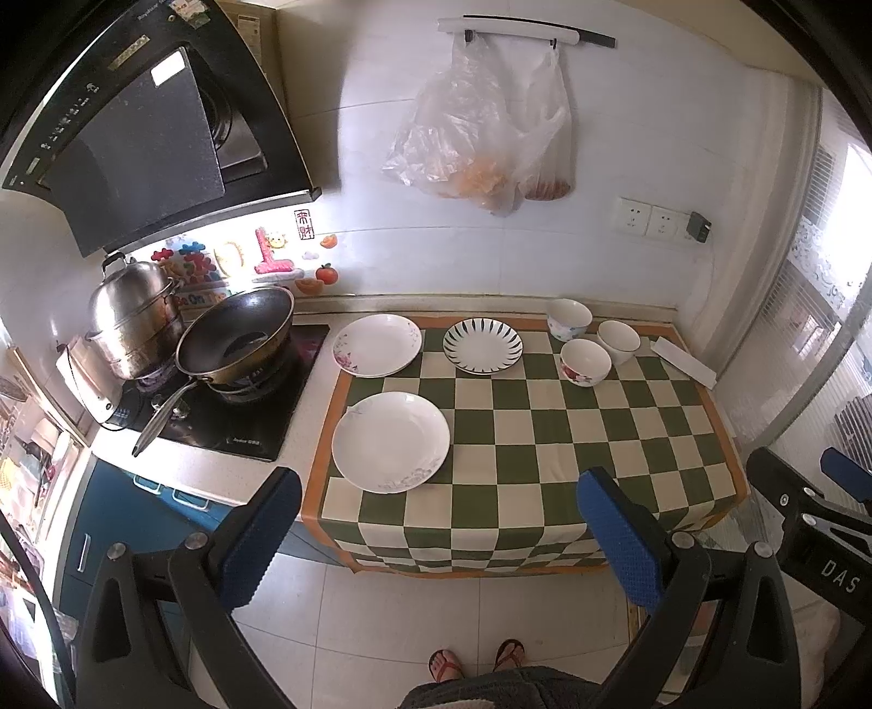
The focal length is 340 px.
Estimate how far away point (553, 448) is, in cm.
58.1
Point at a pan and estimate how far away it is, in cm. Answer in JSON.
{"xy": [234, 338], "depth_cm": 72.4}
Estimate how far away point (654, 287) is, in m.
0.768
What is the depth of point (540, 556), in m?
0.581
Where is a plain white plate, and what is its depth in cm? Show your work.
Location: (392, 439)
Endpoints: (338, 468), (443, 416)
Apparent size = sqrt((443 - 338)^2 + (468 - 416)^2) = 117 px
Actual size ≈ 21.0 cm
Distance from the camera = focal length * actual size / apparent size = 340 * 21.0 / 117 = 61.0 cm
